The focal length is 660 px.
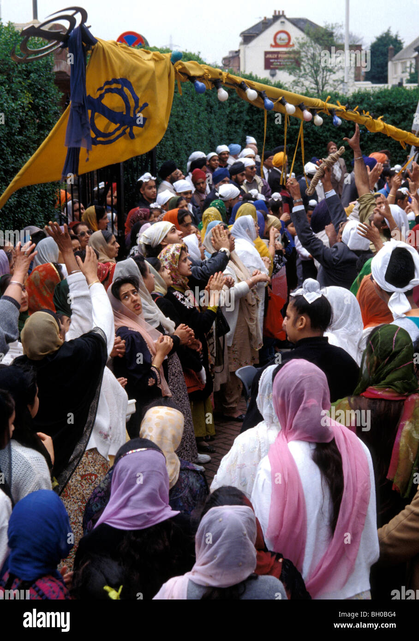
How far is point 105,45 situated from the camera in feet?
18.4

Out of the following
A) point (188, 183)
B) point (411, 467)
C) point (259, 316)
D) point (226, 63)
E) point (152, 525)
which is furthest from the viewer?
point (226, 63)

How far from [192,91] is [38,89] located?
9.81 m

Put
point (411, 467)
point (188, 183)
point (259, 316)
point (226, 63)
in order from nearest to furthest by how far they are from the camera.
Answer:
point (411, 467), point (259, 316), point (188, 183), point (226, 63)

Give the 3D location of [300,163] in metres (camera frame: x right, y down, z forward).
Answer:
(3.01, -5.20, 21.72)

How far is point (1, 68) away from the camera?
21.0 feet

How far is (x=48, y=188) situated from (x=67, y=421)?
4692 mm

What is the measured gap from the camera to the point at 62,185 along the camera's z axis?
8539mm

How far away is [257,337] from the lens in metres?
6.76

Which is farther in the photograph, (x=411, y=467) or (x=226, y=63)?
(x=226, y=63)

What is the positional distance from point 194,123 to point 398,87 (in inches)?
433

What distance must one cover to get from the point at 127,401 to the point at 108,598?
162cm

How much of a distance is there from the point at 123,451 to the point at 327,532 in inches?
31.8

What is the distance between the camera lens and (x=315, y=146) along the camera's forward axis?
21781 millimetres

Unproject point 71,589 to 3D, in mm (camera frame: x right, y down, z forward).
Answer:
(-464, 905, 2217)

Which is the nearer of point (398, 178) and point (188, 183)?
point (398, 178)

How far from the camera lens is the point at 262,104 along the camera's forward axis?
767 centimetres

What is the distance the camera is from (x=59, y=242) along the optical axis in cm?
372

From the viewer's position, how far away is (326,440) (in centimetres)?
242

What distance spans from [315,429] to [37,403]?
121 centimetres

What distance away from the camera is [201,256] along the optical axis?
6.61 metres

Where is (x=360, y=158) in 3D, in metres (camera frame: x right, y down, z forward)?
(1.69, -1.81, 7.34)
